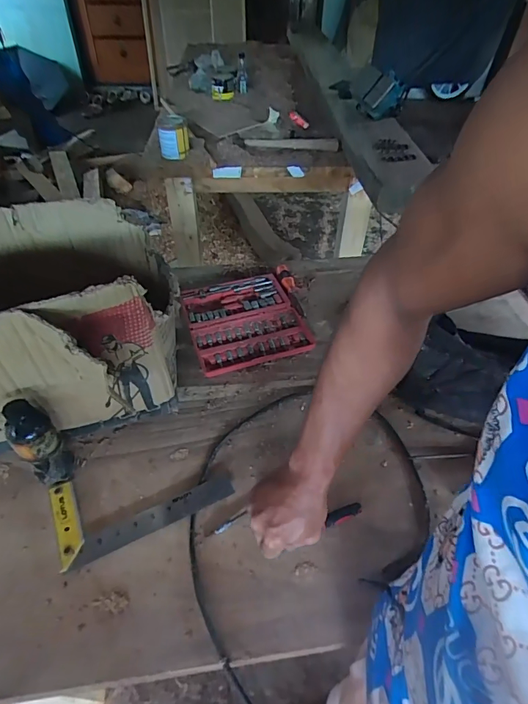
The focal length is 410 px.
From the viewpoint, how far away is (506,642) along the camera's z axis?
0.685ft

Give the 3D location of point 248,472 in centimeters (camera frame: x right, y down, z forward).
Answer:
(-2.4, 19.2, 65.5)

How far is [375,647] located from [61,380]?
1.632ft

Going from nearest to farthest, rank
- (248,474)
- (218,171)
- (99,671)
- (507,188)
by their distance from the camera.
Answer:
(507,188), (99,671), (248,474), (218,171)

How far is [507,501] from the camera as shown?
196mm

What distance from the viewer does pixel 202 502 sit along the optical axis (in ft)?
2.017

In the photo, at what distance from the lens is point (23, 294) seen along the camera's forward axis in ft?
2.674

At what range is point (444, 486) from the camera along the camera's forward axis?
0.646 metres

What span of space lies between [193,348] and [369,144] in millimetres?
960

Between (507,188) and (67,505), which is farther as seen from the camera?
(67,505)

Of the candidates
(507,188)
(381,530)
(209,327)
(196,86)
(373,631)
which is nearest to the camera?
(507,188)

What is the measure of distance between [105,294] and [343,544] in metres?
0.465

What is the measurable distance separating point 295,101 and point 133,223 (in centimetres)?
135.9

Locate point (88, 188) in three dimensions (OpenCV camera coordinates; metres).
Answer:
(-1.083, -1.011, 2.539)

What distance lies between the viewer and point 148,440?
0.698m

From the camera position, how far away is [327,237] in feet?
8.168

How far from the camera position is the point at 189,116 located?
1.708 metres

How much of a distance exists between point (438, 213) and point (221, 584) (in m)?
0.516

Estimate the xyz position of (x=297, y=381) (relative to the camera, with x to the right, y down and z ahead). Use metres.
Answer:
(0.064, 0.057, 0.792)

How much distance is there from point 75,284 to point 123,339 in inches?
13.01

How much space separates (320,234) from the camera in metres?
2.513

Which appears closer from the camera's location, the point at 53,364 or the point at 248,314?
the point at 53,364

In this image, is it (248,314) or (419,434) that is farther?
(248,314)
